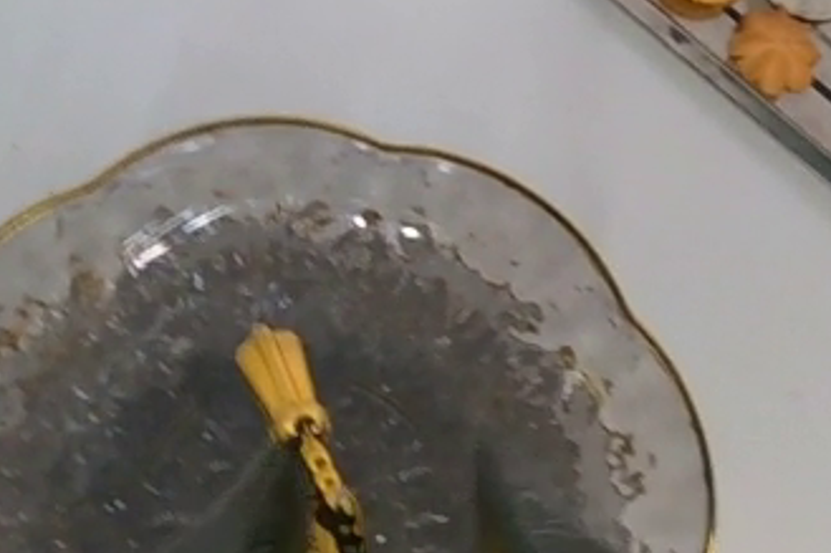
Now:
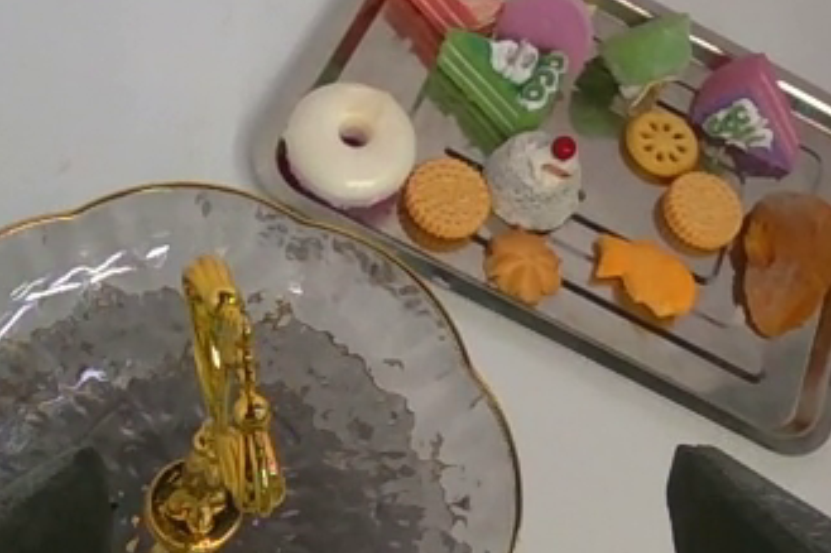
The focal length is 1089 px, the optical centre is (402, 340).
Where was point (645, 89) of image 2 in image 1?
out of view
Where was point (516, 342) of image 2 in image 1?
[739, 135]
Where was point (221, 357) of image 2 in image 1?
moved
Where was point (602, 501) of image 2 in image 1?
[786, 329]
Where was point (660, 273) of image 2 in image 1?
out of view
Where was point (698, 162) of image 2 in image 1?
out of view
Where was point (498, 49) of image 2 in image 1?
out of view
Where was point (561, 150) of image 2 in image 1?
out of view
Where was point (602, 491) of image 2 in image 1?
[789, 319]
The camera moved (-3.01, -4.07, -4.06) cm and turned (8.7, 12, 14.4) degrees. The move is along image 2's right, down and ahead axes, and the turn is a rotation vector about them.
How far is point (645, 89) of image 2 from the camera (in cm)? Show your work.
Match in image 1: out of view, so can't triangulate
Depth ≈ 64.6 cm
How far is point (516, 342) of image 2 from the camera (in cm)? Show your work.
Match in image 1: (739, 135)
Lens distortion: small
With the camera's turn undone = (739, 135) rotated by (-8.7, -12, -14.4) degrees = (461, 261)
Parallax in y = 261 - 342 = -81 px
Pixels from centre = 261 - 340 = -79 px
Depth = (focal length * move down - pixels from centre * move ahead) / parallax = (1089 * (-4.07) - (-79) * (-4.06)) / (-81) = (-4432.23 - 320.74) / (-81) = -4752.97 / (-81) = 58.7 cm
